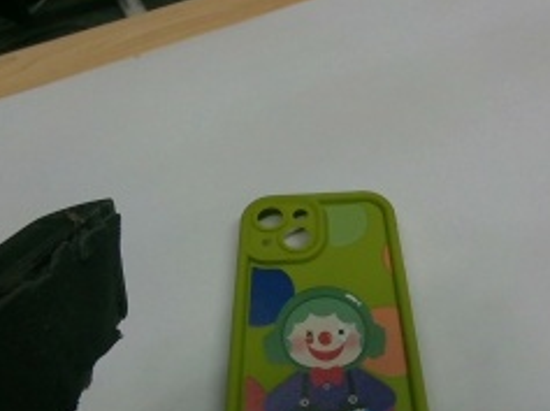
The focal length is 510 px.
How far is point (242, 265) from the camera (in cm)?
22.9
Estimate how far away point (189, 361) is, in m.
0.211
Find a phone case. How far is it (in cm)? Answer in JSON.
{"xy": [326, 402], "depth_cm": 18.8}
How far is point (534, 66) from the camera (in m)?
0.340
